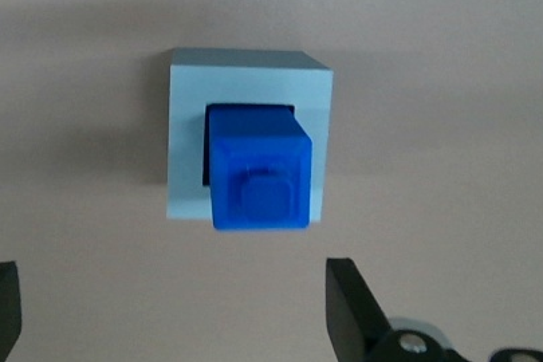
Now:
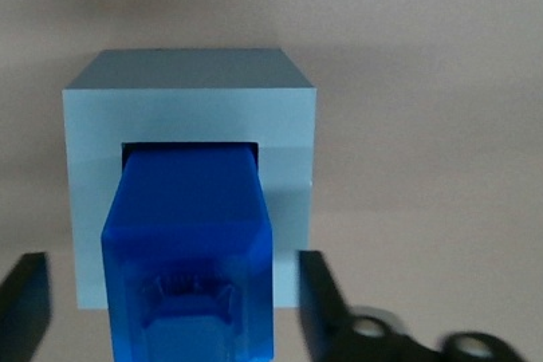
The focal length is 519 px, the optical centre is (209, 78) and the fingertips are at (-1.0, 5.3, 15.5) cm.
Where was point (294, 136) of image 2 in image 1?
[318, 101]
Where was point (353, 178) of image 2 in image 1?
[351, 148]
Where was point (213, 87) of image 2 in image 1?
[268, 67]
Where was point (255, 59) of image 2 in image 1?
[287, 56]
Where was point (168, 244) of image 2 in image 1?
[254, 149]
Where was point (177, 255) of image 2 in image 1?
[258, 153]
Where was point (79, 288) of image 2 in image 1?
[170, 203]
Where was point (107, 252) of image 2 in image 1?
[218, 154]
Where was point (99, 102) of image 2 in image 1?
[194, 75]
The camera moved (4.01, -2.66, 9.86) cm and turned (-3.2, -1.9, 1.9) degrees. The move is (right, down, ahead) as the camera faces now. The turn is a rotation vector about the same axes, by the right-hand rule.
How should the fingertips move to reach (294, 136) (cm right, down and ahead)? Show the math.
In image 1: (318, 101)
Lens distortion: small
Corrected for the turn = (318, 101) rotated by (3.2, 1.9, -1.9) degrees = (336, 68)
Parallax in y = 68 − 136 = -68 px
Pixels from centre = 68 − 78 = -10 px
Depth = (focal length × move down − pixels from centre × move ahead) / parallax = (519 × (-2.66) − (-10) × 9.86) / (-68) = (-1380.54 − (-98.6)) / (-68) = -1281.94 / (-68) = 18.9 cm
Right of the camera = (x − centre x) × depth / focal length = (294 − 209) × 18.9 / 519 = 3.1 cm
Down from the camera = (y − centre y) × depth / focal length = (136 − 78) × 18.9 / 519 = 2.1 cm
Offset = (right, down, depth) − fingertips = (3.1, 2.1, 18.9) − (-1.0, 5.3, 15.5) = (4.1, -3.2, 3.4) cm
If I closed now, would that point be between the fingertips? no
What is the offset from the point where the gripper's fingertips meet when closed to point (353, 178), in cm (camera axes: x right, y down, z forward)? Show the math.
In image 1: (351, 148)
Lens distortion: small
Corrected for the turn = (351, 148) rotated by (3.2, 1.9, -1.9) degrees = (371, 114)
Parallax in y = 114 − 178 = -64 px
Pixels from centre = 114 − 78 = 36 px
Depth = (focal length × move down − pixels from centre × move ahead) / parallax = (519 × (-2.66) − 36 × 9.86) / (-64) = (-1380.54 − 354.96) / (-64) = -1735.5 / (-64) = 27.1 cm
Right of the camera = (x − centre x) × depth / focal length = (353 − 209) × 27.1 / 519 = 7.5 cm
Down from the camera = (y − centre y) × depth / focal length = (178 − 78) × 27.1 / 519 = 5.2 cm
Offset = (right, down, depth) − fingertips = (7.5, 5.2, 27.1) − (-1.0, 5.3, 15.5) = (8.5, -0.1, 11.6) cm
If I closed now, would that point be between the fingertips? no
